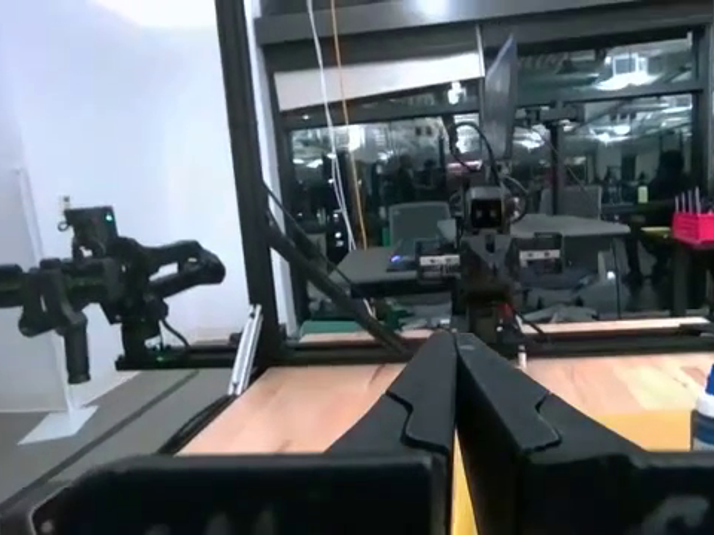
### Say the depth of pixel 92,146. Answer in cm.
around 258.2 cm

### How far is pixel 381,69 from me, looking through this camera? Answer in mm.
around 3078 mm

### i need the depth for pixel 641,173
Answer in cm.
around 311.5 cm

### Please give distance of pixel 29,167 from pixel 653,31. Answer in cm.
around 360.7 cm

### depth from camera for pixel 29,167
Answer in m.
around 2.345 m

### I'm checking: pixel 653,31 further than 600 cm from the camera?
nope

